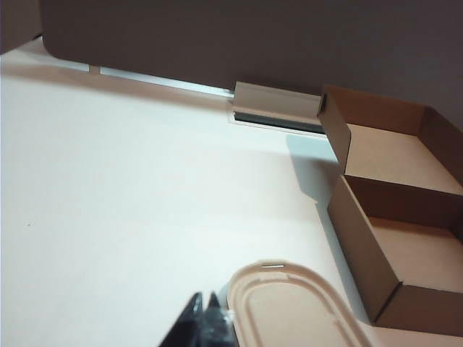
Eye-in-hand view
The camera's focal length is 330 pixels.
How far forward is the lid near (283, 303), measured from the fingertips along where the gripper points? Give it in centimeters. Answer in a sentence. Ignoring sideways offset, the lid near (283, 303) is ahead of the fingertips along the tool axis by 15 cm.
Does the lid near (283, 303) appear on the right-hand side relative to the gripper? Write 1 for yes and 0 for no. 1
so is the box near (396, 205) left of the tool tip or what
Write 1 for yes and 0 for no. 0
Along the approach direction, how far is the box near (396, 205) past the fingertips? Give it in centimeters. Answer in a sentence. The forward distance from the fingertips along the approach axis to the box near (396, 205) is 33 cm.
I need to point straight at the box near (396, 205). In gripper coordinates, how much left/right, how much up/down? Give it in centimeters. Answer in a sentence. The alignment correction needed for the box near (396, 205) in the gripper's frame is 23 cm to the right and 19 cm down.
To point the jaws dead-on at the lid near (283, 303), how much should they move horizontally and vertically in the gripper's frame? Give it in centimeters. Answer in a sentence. The sideways and vertical offset from the gripper's axis to the lid near (283, 303) is 5 cm to the right and 19 cm down.
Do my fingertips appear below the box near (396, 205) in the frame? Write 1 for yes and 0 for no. 1.
